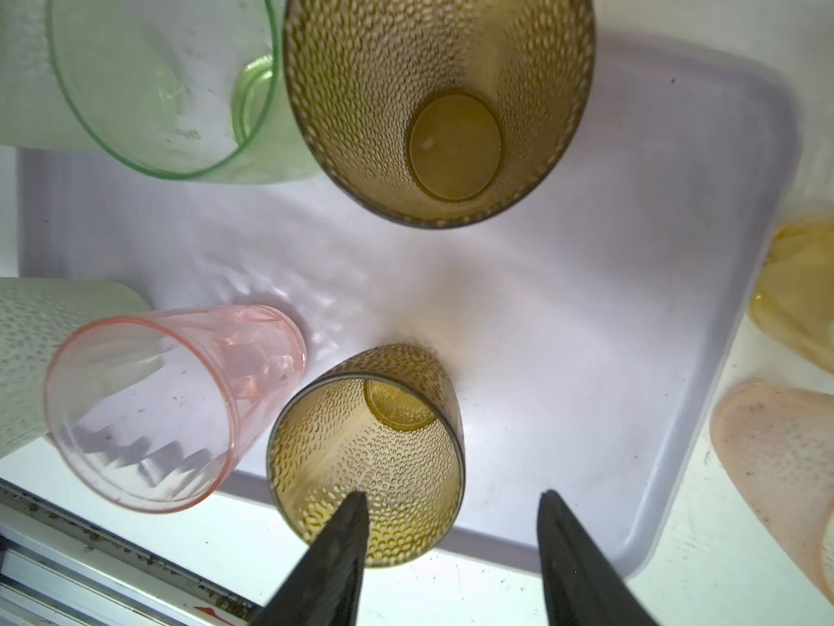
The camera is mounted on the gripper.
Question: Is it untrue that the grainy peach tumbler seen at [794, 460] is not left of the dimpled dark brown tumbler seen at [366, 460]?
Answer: no

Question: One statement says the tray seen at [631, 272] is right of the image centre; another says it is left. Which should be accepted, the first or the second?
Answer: the first

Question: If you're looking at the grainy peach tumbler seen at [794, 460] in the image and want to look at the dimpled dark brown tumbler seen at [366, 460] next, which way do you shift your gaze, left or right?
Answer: left

